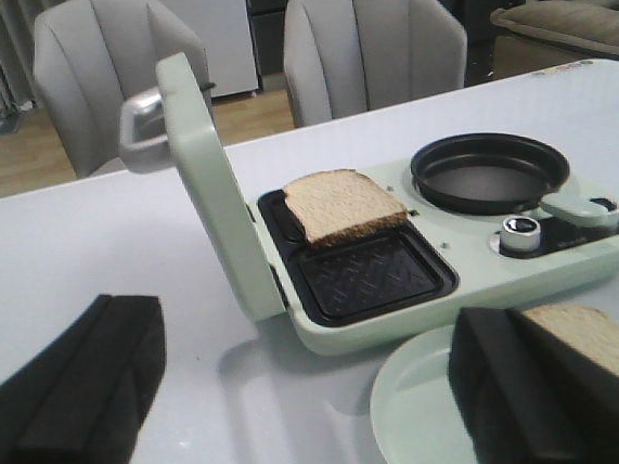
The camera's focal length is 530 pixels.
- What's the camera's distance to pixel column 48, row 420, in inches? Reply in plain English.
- Pixel column 48, row 420 sits about 2.9 inches away.
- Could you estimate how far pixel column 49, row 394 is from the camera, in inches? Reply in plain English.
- Depth: 3.1 inches.
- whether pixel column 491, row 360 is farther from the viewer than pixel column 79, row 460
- yes
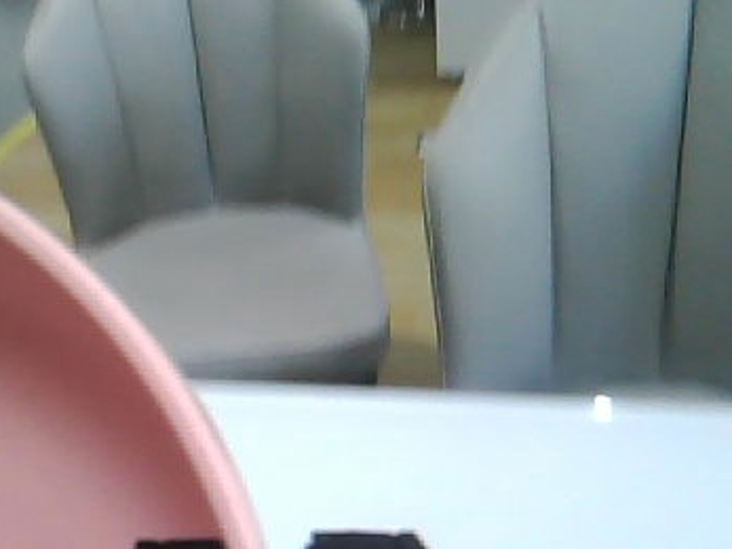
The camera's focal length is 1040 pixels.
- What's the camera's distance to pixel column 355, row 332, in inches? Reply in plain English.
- Pixel column 355, row 332 sits about 51.6 inches away.
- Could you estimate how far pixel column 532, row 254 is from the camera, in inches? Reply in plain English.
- Depth: 43.7 inches.
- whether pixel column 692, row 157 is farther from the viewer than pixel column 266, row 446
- yes
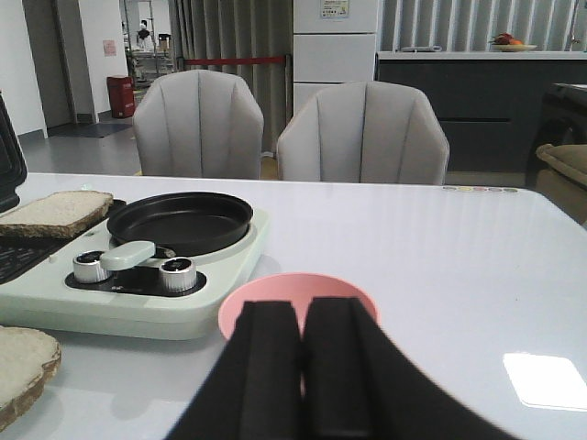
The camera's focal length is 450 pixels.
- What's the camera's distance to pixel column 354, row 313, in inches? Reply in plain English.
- Pixel column 354, row 313 sits about 4.1 inches away.
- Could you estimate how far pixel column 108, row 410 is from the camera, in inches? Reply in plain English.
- Depth: 14.0 inches.
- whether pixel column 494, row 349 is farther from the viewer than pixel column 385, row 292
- no
